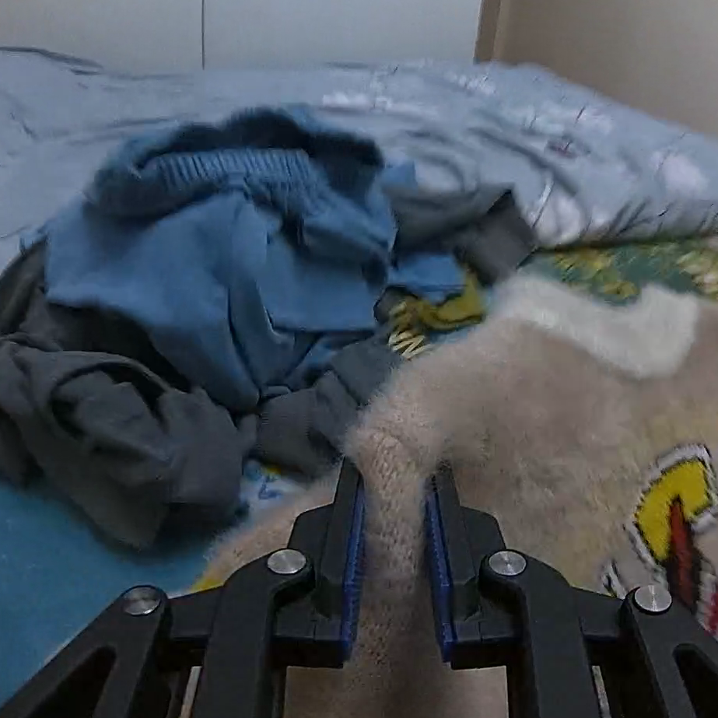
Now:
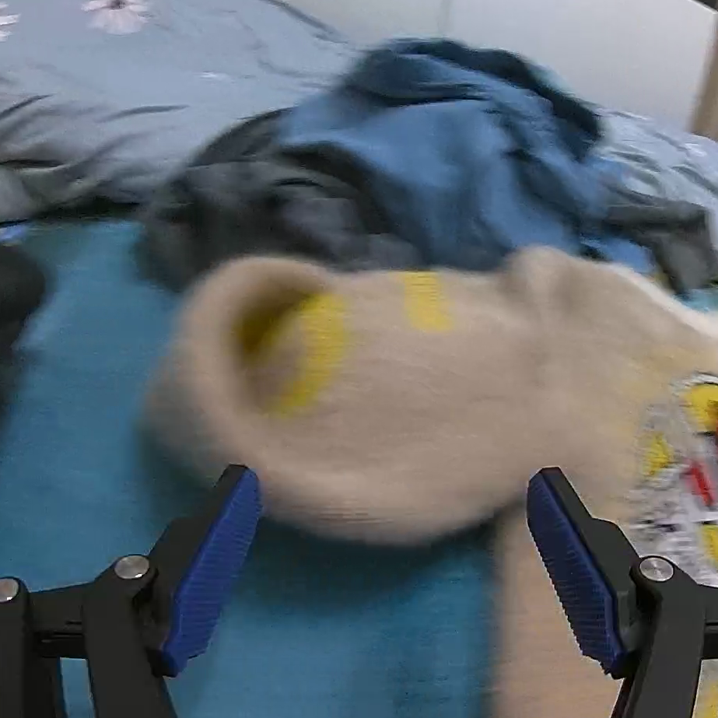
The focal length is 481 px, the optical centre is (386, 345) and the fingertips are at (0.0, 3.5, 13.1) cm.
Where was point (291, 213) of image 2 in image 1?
[84, 417]
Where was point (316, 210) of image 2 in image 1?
[106, 408]
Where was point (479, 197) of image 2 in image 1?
[264, 300]
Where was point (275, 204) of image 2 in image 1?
[67, 407]
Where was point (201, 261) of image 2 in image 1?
[27, 455]
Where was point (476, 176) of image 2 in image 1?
[255, 279]
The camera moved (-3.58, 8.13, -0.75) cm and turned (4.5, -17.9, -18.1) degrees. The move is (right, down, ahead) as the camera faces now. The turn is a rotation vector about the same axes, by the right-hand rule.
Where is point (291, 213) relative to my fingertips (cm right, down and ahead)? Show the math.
Same point in image 1: (84, 417)
Lens distortion: noticeable, but triangulation still works here
Corrected for the turn = (84, 417) rotated by (-4.5, 17.9, 18.1) degrees = (249, 380)
Parallax in y = 380 - 213 = 167 px
Pixels from centre = 380 - 345 = 35 px
Depth = (focal length × move down - pixels from centre × move ahead) / parallax = (481 × 8.13 - 35 × (-0.75)) / 167 = (3910.53 - (-26.25)) / 167 = 3936.78 / 167 = 23.6 cm
Right of the camera ≈ -4.9 cm
Down from the camera ≈ -6.8 cm
From the fingertips = (right, down, depth) - fingertips = (-4.9, -6.8, 23.6) - (0.0, 3.5, 13.1) = (-4.9, -10.3, 10.5) cm
Would closing now pinch that exact spot? no
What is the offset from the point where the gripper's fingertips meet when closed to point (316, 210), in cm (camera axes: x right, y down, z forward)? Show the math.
Same point in image 1: (106, 408)
Lens distortion: noticeable, but triangulation still works here
Corrected for the turn = (106, 408) rotated by (-4.5, 17.9, 18.1) degrees = (268, 378)
Parallax in y = 378 - 210 = 168 px
Pixels from centre = 378 - 345 = 33 px
Depth = (focal length × move down - pixels from centre × move ahead) / parallax = (481 × 8.13 - 33 × (-0.75)) / 168 = (3910.53 - (-24.75)) / 168 = 3935.28 / 168 = 23.4 cm
Right of the camera ≈ -3.5 cm
Down from the camera ≈ -6.8 cm
From the fingertips = (right, down, depth) - fingertips = (-3.5, -6.8, 23.4) - (0.0, 3.5, 13.1) = (-3.5, -10.3, 10.3) cm
Would closing now pinch that exact spot? no
